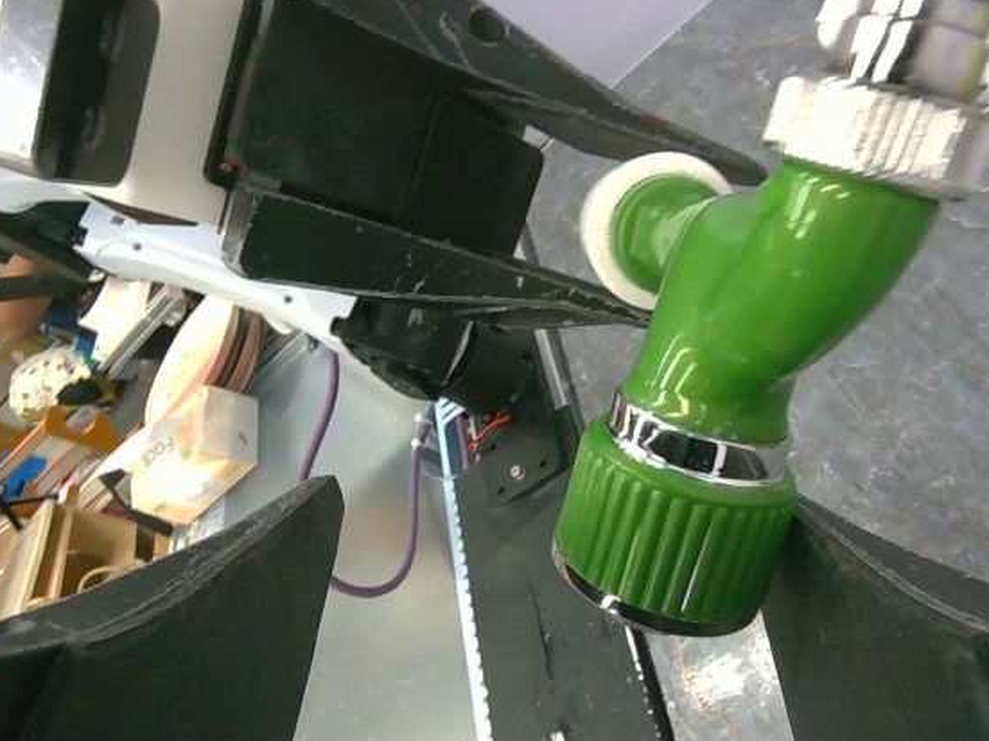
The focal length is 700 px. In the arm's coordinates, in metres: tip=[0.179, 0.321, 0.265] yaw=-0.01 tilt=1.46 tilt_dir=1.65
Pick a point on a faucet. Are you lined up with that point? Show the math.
Faucet: pixel (756, 280)
Spot straight below the gripper: (885, 669)
Error right in the picture ≈ 0.063 m (measured in the arm's xy plane; from this camera angle, the point appears left of the landing spot)
Error up in the picture ≈ 0.001 m
Picture right, in the arm's axes = (cos(yaw), sin(yaw)) = (cos(-0.01), sin(-0.01)) = (1.000, -0.010)
Picture up, in the arm's axes = (-sin(yaw), cos(yaw)) = (0.010, 1.000)
Move = error right × picture right + error up × picture up = 0.063 × (1.000, -0.010) + 0.001 × (0.010, 1.000) = (0.063, 0.000) m
New position = tip + move = (0.179, 0.321) + (0.063, 0.000) = (0.242, 0.321) m
Length of the move = √(0.063² + 0.000²) = 0.063 m
Lined up (within 0.02 m)? 0.063 ≥ 0.02, so no
